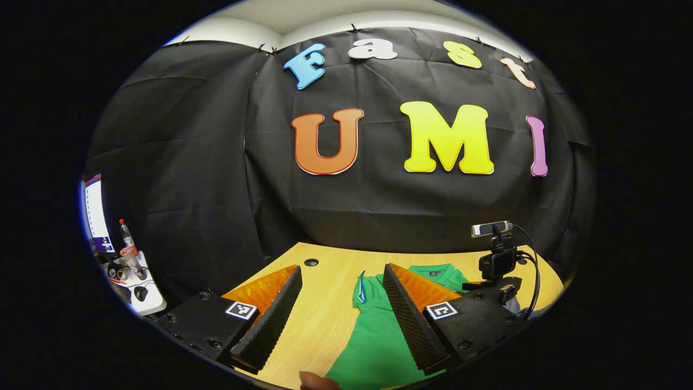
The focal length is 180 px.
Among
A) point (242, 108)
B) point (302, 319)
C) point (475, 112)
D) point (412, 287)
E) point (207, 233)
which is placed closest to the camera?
point (412, 287)

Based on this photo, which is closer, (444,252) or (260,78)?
(444,252)

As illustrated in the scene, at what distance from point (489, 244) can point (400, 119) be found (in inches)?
24.41

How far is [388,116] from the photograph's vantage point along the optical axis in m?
0.54

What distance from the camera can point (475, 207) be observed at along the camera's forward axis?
1.540 ft

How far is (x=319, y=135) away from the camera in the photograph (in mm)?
628

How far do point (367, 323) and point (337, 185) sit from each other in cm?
50.1

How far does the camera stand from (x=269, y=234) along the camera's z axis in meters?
0.74

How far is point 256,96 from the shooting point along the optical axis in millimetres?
651

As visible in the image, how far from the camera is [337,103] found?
59.9cm

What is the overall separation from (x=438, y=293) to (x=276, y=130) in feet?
2.59

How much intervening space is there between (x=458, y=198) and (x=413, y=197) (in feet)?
0.52

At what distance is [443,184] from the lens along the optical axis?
0.50 metres

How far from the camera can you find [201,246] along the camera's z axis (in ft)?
1.61

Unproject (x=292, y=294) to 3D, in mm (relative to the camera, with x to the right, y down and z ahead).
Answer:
(-40, 84, 109)

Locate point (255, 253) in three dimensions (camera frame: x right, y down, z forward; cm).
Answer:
(-42.9, 30.1, 70.6)

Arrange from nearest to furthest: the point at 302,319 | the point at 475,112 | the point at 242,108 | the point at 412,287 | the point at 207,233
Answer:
the point at 412,287 → the point at 302,319 → the point at 475,112 → the point at 207,233 → the point at 242,108

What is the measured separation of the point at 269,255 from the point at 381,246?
55.6 centimetres

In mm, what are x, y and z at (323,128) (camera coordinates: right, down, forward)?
(-86, -306, 622)

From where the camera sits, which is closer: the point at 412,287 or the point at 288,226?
the point at 412,287

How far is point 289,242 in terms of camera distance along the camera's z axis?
750 millimetres

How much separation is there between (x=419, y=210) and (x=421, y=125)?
333 mm

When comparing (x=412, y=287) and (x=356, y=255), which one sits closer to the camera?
(x=412, y=287)
